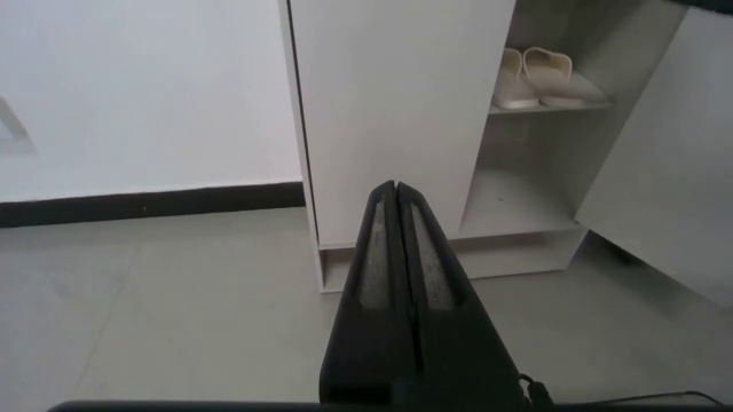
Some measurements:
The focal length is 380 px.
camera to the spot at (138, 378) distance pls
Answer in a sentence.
The estimated depth of the spot at (138, 378) from the camera is 0.681 m.
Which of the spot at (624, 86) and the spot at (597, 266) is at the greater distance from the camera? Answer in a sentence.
Between the spot at (624, 86) and the spot at (597, 266), the one lying at greater depth is the spot at (597, 266).
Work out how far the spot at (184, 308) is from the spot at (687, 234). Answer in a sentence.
The spot at (687, 234) lies at a distance from the spot at (184, 308) of about 0.930 m.
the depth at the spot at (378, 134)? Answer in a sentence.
The distance from the camera to the spot at (378, 134) comes out to 0.535 m.
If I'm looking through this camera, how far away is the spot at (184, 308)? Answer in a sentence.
By my estimate, the spot at (184, 308) is 0.779 m from the camera.
